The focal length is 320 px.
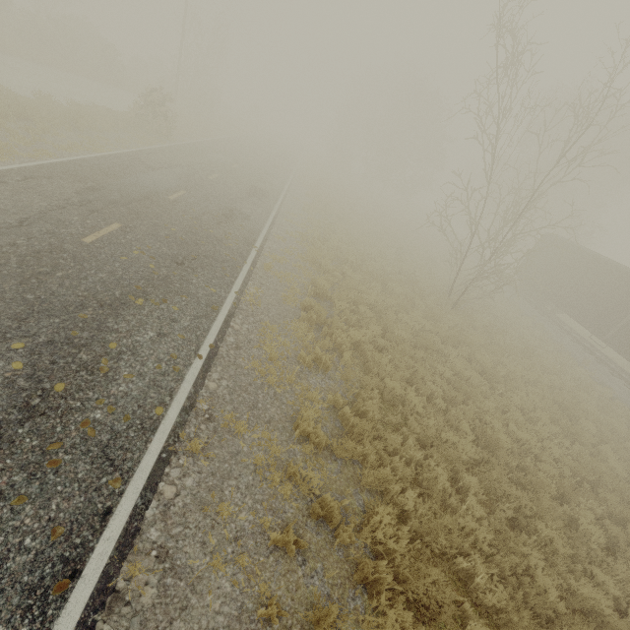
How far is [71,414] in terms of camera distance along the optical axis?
14.3ft

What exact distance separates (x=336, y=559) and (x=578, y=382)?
16329 millimetres

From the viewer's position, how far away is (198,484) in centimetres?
454

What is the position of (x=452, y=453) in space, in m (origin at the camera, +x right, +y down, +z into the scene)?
(2.94, 2.96, 6.75)

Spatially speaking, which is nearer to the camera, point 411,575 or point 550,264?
point 411,575

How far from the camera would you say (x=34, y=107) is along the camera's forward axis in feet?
46.4

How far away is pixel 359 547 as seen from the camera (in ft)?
15.8

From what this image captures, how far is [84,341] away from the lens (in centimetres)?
537

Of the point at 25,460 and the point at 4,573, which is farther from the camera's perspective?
the point at 25,460

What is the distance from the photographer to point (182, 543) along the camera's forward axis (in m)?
3.91

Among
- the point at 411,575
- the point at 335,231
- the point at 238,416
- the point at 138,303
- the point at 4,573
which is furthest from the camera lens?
the point at 335,231

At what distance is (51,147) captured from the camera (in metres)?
11.9

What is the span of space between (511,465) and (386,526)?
16.4ft

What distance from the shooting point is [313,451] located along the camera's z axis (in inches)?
222

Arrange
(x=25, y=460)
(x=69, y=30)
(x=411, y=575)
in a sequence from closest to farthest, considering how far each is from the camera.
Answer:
(x=25, y=460) → (x=411, y=575) → (x=69, y=30)

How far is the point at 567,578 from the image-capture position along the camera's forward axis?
5.80 metres

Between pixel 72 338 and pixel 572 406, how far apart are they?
15.4 m

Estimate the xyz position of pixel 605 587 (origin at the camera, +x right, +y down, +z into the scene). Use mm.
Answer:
(5450, 5100, 5902)

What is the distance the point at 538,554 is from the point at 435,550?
2.46 metres

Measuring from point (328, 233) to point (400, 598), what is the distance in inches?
591

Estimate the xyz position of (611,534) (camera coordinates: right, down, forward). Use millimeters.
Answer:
(6860, 5063, 7281)
